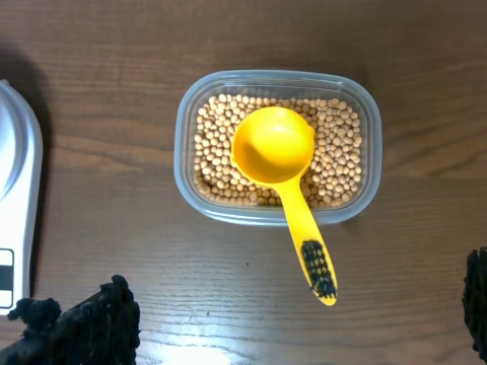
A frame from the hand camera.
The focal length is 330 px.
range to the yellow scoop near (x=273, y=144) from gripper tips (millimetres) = 186
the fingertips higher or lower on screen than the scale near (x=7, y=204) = lower
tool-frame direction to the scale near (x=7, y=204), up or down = down
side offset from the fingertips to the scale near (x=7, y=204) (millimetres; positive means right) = -256
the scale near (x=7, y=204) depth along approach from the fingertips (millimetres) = 187
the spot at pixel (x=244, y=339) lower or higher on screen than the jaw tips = lower
